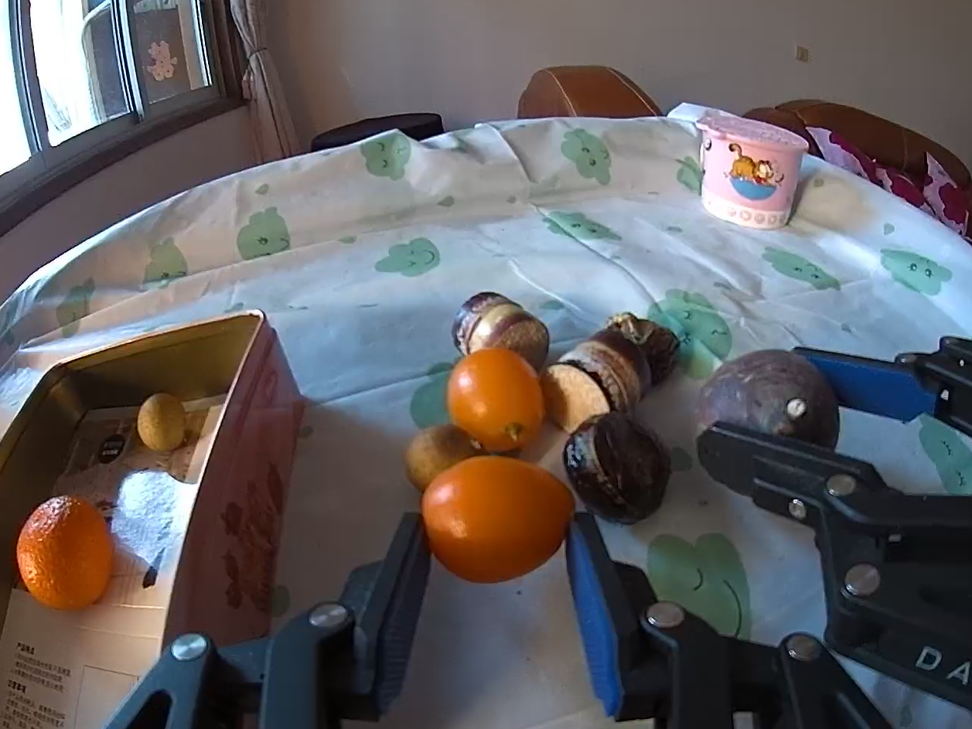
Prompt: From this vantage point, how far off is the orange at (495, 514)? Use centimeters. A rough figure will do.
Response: 11 cm

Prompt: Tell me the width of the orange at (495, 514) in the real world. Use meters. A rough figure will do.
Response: 0.04 m

